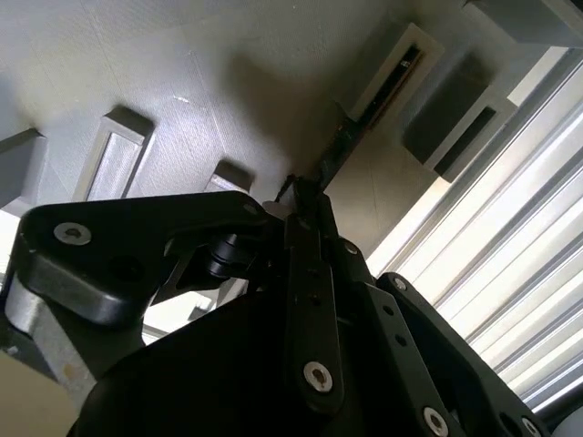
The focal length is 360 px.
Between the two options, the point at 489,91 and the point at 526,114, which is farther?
the point at 526,114

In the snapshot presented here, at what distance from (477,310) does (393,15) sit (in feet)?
0.568

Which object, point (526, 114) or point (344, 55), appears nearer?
point (344, 55)

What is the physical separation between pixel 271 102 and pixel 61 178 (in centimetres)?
10.0

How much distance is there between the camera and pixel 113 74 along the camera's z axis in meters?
0.138

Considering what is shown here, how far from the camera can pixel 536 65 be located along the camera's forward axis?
0.147 metres

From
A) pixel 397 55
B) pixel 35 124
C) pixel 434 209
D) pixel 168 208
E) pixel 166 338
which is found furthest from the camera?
pixel 434 209

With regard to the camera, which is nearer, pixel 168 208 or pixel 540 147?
pixel 168 208

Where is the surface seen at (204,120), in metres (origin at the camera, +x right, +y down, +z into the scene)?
(-0.035, -0.040, 0.148)

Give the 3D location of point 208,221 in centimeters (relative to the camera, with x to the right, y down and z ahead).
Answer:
(-2.2, 0.1, 9.6)

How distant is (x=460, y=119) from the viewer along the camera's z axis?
0.426 ft

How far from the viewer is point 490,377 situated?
0.086m

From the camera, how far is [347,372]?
0.247ft

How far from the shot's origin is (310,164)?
0.160 m

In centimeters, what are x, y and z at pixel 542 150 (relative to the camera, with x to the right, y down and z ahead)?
(11.7, -3.1, 16.6)

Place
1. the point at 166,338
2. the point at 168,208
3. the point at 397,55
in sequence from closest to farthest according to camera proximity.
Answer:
1. the point at 166,338
2. the point at 168,208
3. the point at 397,55

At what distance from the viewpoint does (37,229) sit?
0.222 feet

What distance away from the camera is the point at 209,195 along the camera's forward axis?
10.7 centimetres

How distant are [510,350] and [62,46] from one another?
29.4 cm

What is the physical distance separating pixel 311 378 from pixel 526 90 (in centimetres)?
15.6

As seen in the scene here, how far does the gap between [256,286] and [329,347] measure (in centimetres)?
3.9

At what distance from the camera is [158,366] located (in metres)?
0.061

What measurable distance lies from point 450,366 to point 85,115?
0.517ft
